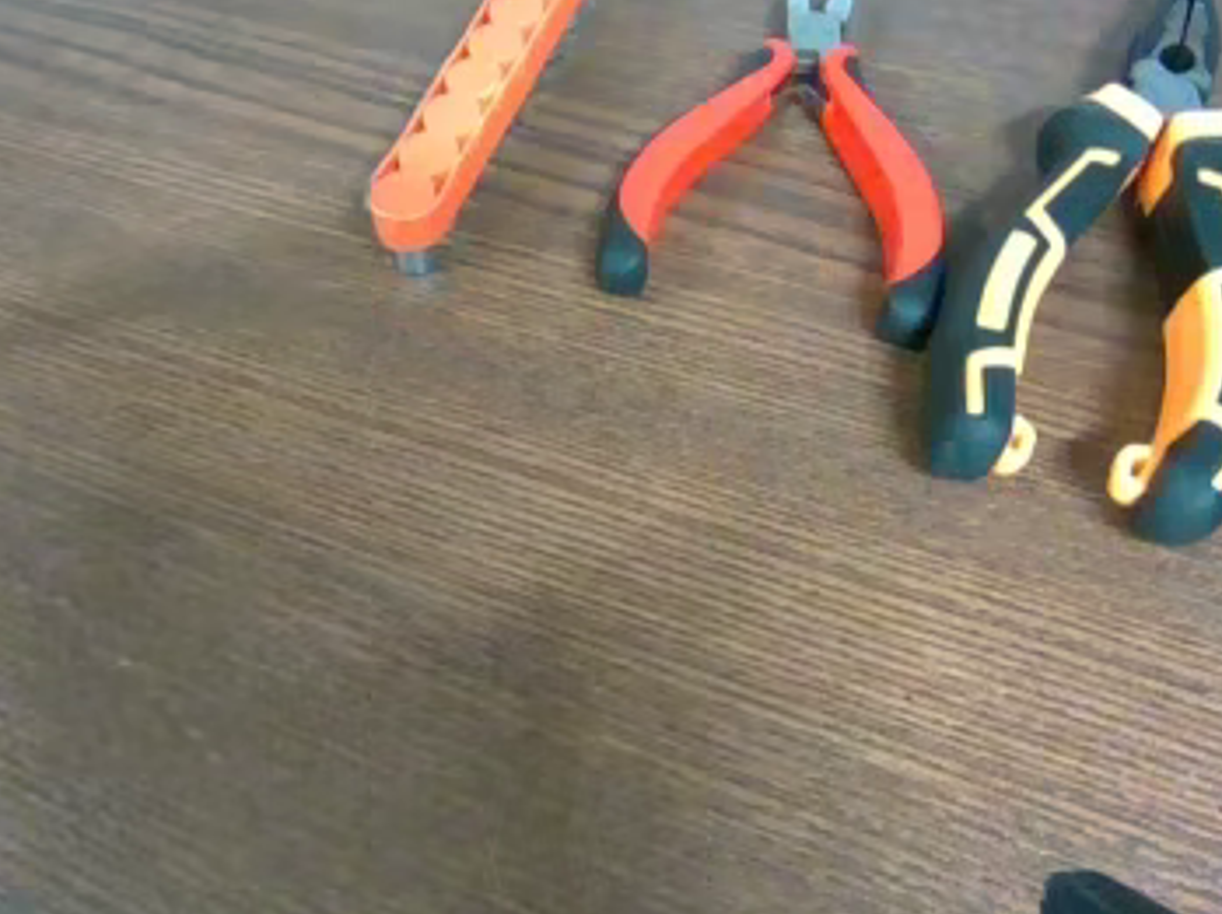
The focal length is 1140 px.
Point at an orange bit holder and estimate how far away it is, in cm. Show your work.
Pixel: (491, 64)
Edge pixels: (455, 45), (530, 89)
Size in the image = √((530 - 455)² + (89 - 45)²) = 87 px
Physical size ≈ 2.0 cm
Depth = focal length × physical size / size in the image = 1140 × 2.0 / 87 = 26.2 cm
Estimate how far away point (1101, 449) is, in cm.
21.6
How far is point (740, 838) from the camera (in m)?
0.183
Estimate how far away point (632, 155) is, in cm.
26.5
